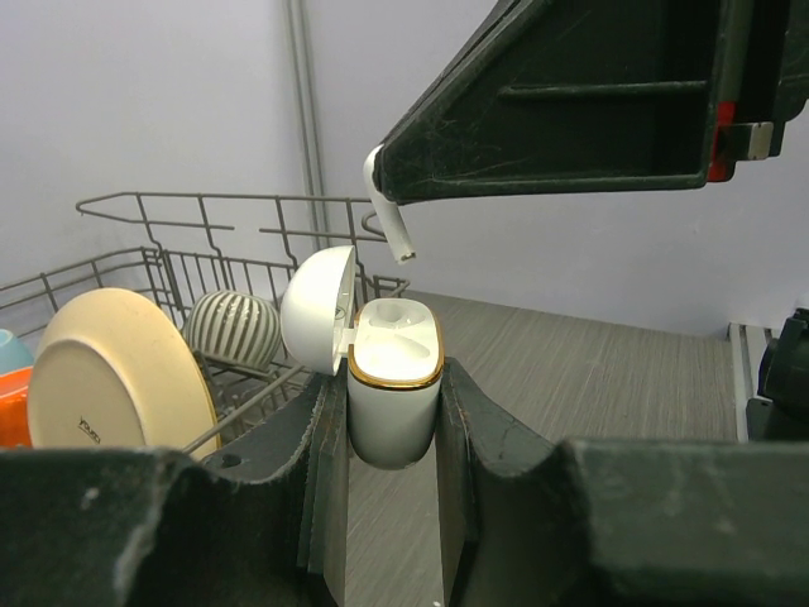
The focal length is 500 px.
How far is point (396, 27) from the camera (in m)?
0.774
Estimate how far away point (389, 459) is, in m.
0.119
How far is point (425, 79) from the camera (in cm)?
78.0
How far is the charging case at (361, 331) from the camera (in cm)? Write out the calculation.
Actual size ≈ 5.2 cm
Opposite edges: (311, 256), (431, 438)
Size in pixels = √((431 - 311)² + (438 - 256)²) = 218 px
Depth = focal length · actual size / size in pixels = 500 · 5.2 / 218 = 11.9 cm
